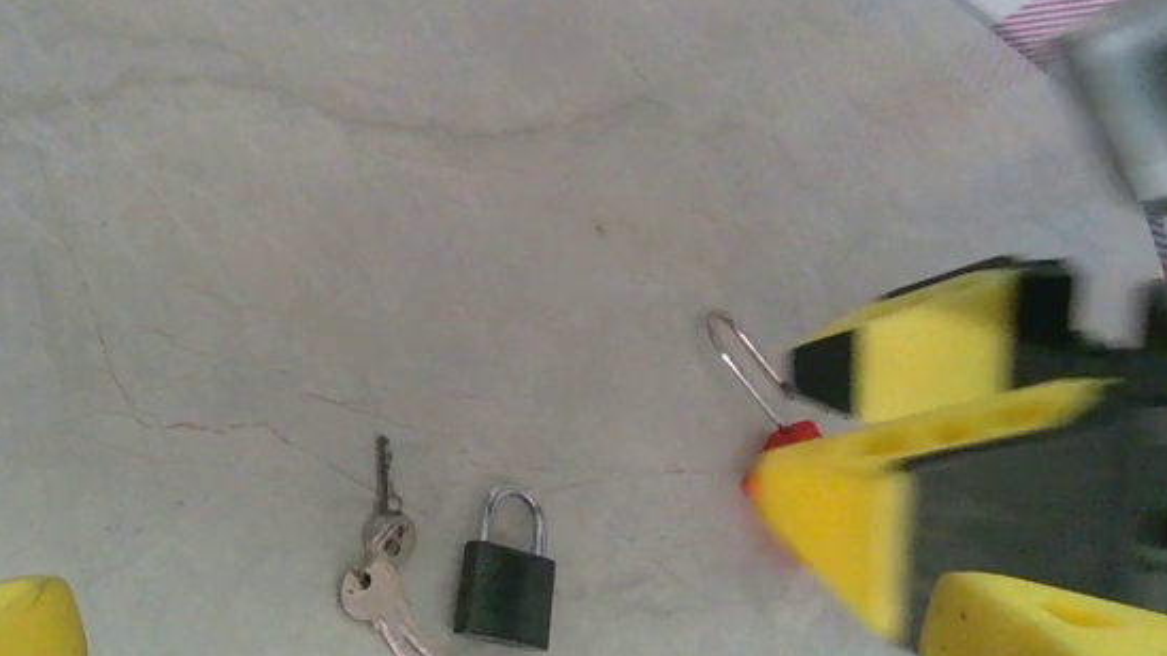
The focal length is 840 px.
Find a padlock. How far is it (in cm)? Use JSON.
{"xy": [503, 601], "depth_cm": 25.8}
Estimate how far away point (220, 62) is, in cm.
28.3
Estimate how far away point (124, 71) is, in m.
0.26
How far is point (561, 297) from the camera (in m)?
0.33
